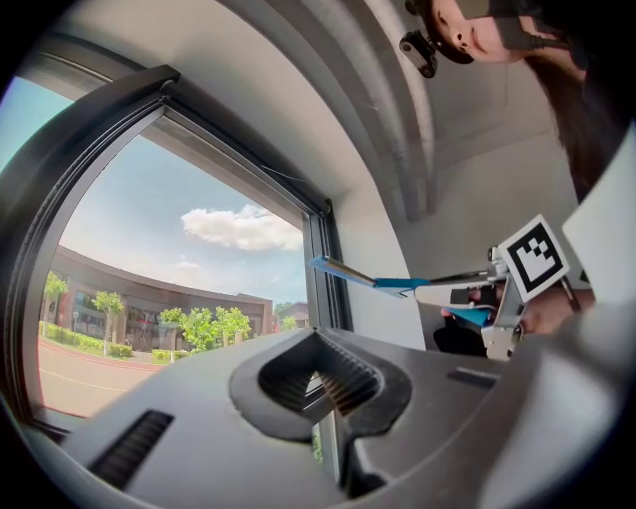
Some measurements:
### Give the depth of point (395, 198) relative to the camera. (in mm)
1129

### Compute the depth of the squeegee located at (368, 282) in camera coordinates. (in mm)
215

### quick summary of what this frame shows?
A fisheye view past a grey gripper body, with a dark-framed window on the left and, on the right, a person and a device with a black-and-white square marker and a long blue tool.

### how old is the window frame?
Can't tell its age from a photo.

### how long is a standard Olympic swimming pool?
It's 50 metres long.

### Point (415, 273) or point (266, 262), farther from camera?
point (415, 273)

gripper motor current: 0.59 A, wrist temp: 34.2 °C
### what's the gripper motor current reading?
0.59 A

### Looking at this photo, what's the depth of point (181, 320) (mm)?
328

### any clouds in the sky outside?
Yes, there are.

